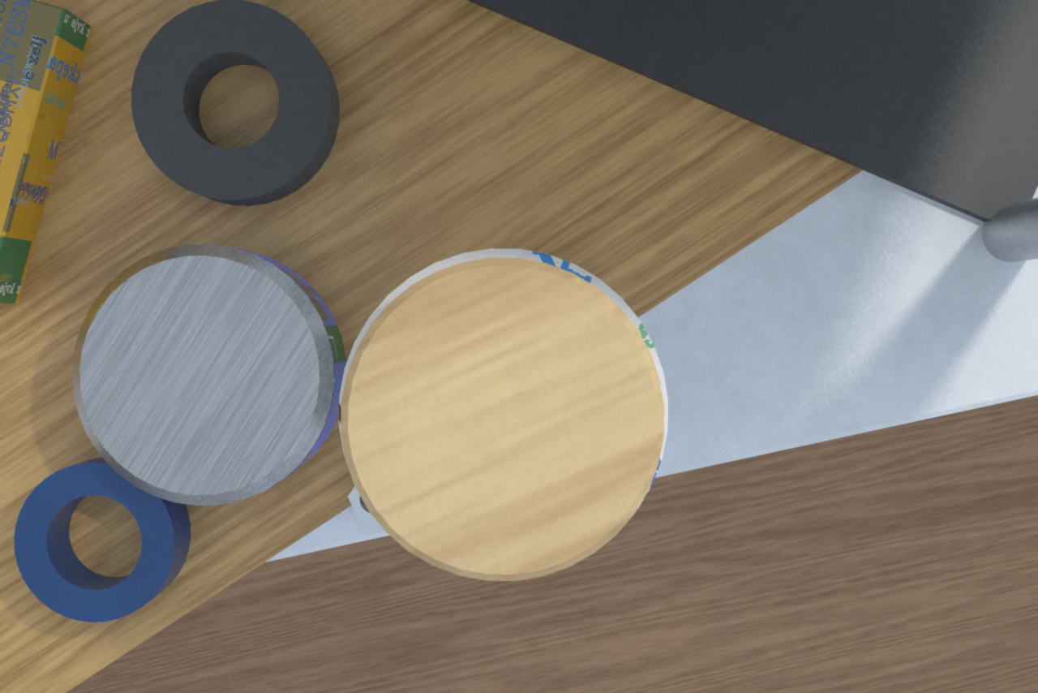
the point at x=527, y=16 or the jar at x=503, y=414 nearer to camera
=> jar at x=503, y=414
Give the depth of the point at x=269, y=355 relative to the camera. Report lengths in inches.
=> 14
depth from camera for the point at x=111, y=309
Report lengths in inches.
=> 14
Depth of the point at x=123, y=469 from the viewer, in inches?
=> 14
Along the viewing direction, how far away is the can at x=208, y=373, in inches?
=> 14
